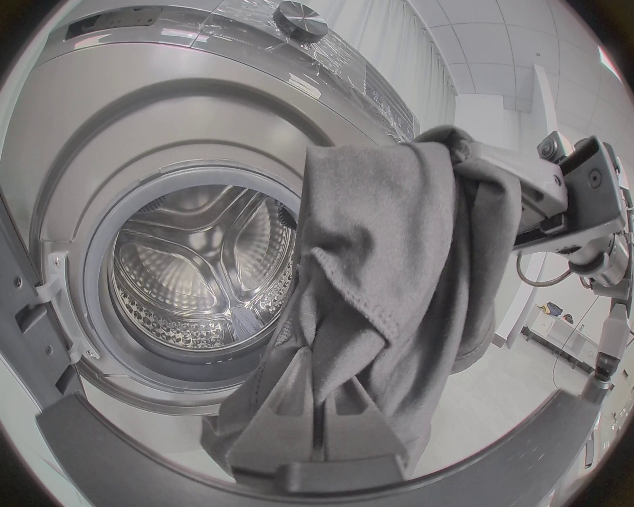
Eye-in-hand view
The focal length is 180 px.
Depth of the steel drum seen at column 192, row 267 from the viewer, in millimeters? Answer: 405 millimeters.
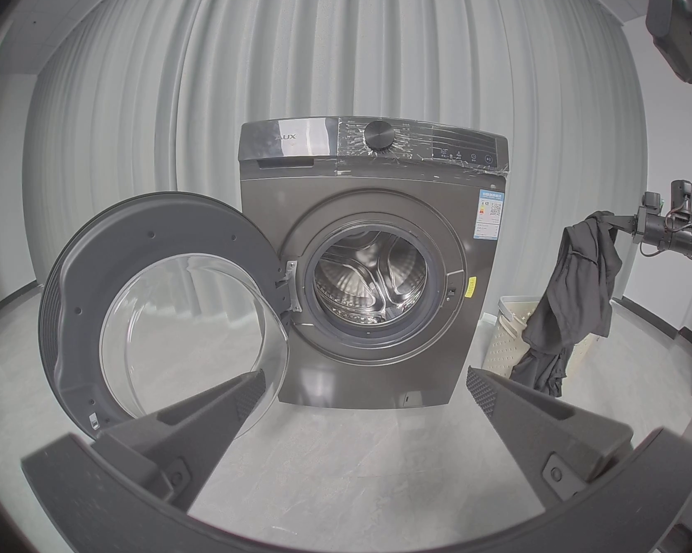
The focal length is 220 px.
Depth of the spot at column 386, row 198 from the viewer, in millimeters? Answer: 419 millimeters.
